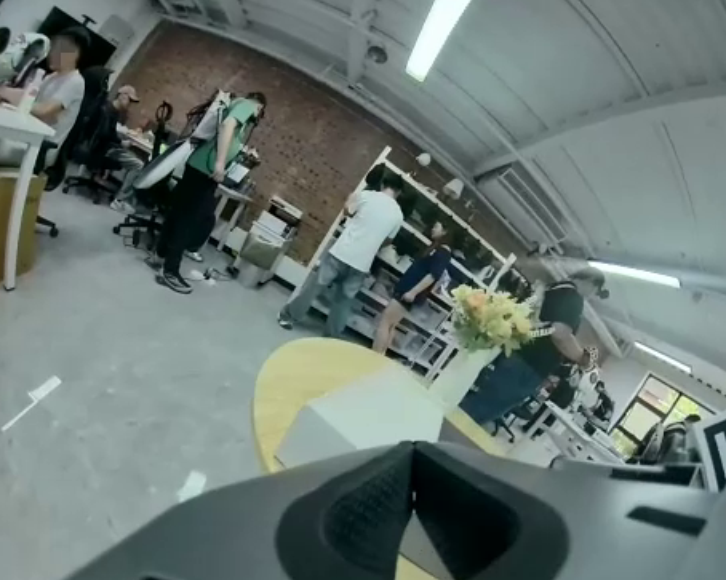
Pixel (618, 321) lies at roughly 2.84 meters from the camera.
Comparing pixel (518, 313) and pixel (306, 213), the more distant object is pixel (306, 213).
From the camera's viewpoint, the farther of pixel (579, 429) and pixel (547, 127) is pixel (547, 127).
